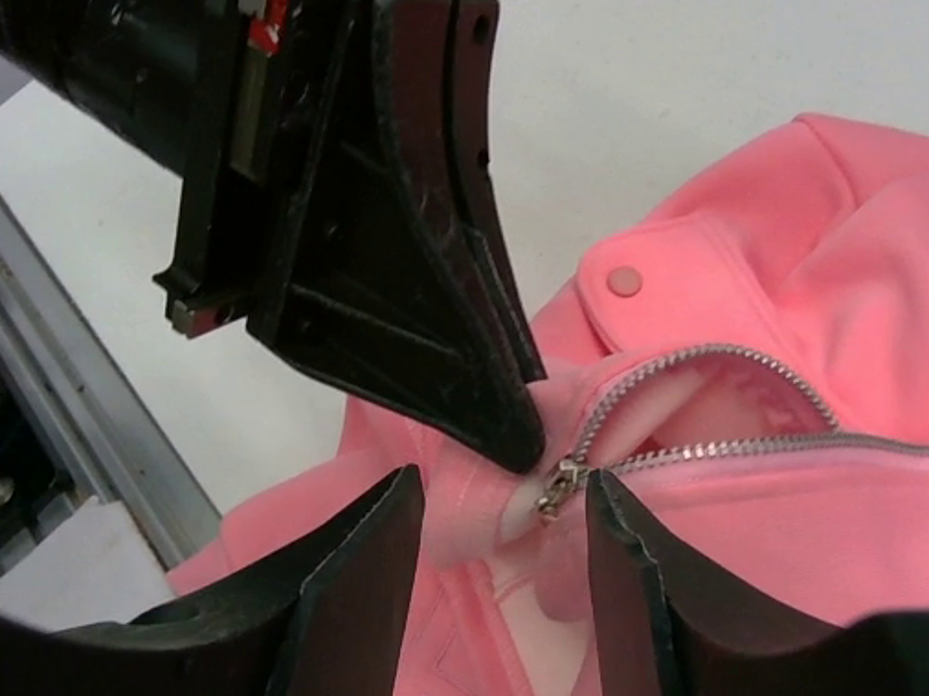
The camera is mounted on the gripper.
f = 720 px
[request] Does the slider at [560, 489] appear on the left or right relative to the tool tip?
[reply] Right.
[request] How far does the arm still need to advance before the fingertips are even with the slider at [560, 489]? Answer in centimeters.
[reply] 2.4 centimeters.
